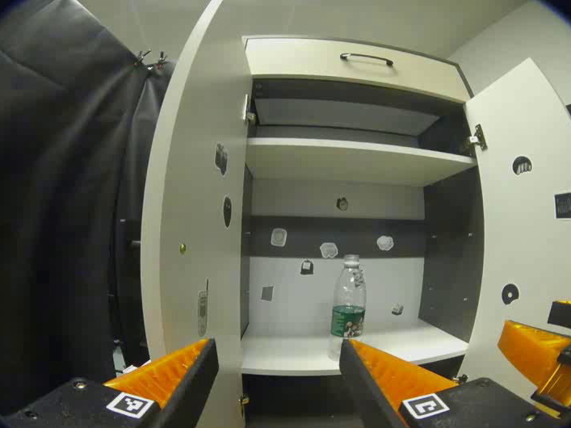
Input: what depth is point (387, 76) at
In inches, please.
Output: Approximately 16.9 inches.
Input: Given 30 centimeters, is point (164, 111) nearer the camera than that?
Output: Yep.
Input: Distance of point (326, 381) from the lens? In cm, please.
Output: Approximately 56.1 centimeters.
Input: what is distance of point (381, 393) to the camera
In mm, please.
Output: Approximately 74 millimeters.
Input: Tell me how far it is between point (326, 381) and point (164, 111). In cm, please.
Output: Approximately 75.4 centimeters.
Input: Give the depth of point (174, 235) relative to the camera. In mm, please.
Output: Approximately 162 millimeters.
